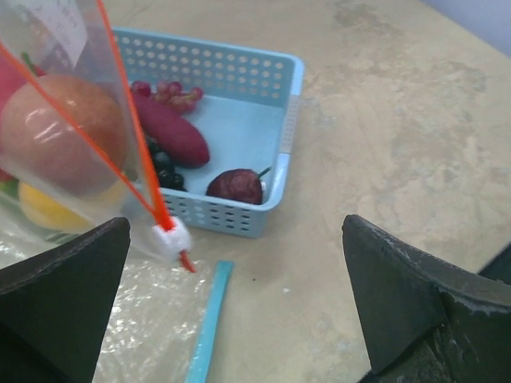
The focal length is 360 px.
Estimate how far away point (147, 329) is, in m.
0.321
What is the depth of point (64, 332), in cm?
9.5
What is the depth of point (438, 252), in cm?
38.1
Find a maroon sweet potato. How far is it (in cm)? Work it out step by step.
Location: (174, 134)
Edges: (134, 94), (204, 164)
Size in pixels = sqrt((204 - 134)^2 + (164 - 94)^2) = 99 px
Actual size ≈ 11.2 cm
Depth = focal length * actual size / size in pixels = 360 * 11.2 / 99 = 40.7 cm
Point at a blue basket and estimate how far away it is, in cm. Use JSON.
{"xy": [245, 118], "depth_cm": 47.1}
